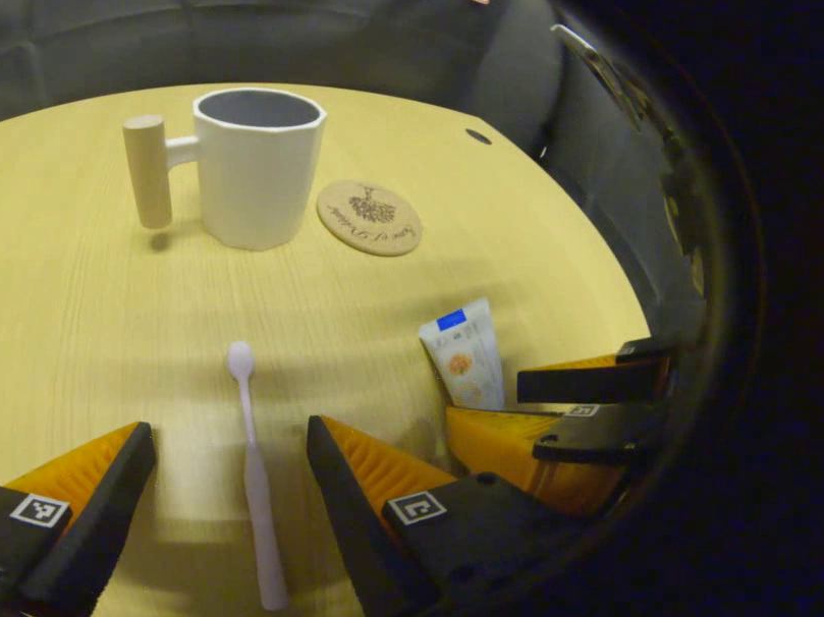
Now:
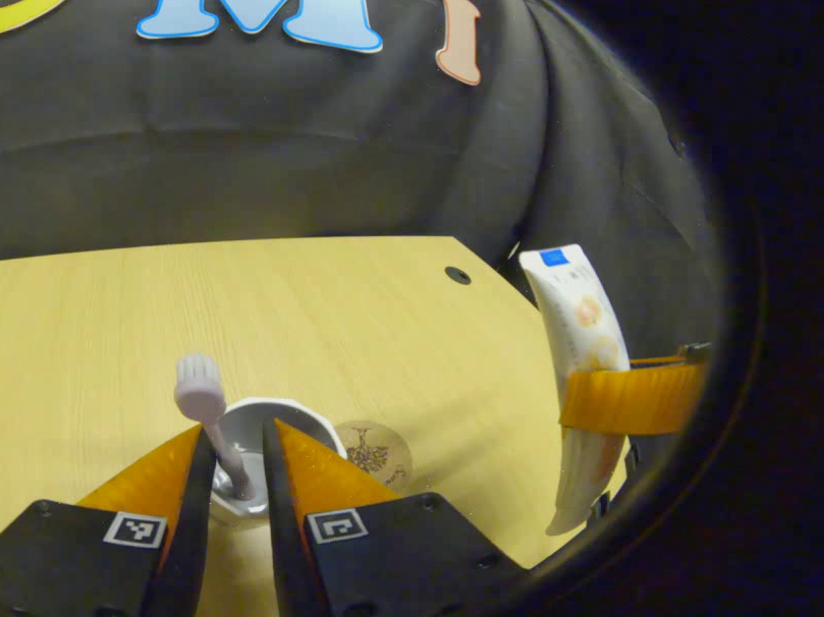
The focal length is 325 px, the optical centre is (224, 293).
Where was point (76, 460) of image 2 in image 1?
[104, 199]
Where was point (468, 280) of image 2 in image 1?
[489, 142]
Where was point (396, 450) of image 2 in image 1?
[405, 212]
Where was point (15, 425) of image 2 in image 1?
[56, 187]
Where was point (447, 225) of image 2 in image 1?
[476, 108]
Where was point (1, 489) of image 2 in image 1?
[27, 231]
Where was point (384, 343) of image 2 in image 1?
[394, 152]
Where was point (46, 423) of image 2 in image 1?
[84, 181]
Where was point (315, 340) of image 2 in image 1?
[328, 139]
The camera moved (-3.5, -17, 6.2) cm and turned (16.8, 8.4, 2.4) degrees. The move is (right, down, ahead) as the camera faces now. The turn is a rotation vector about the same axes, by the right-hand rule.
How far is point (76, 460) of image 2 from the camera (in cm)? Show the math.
Same point in image 1: (104, 199)
Lens distortion: too large to triangulate
Depth by eye ≈ 21.8 cm
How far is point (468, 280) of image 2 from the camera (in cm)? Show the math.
Same point in image 1: (489, 142)
Lens distortion: too large to triangulate
Depth by eye ≈ 47.6 cm
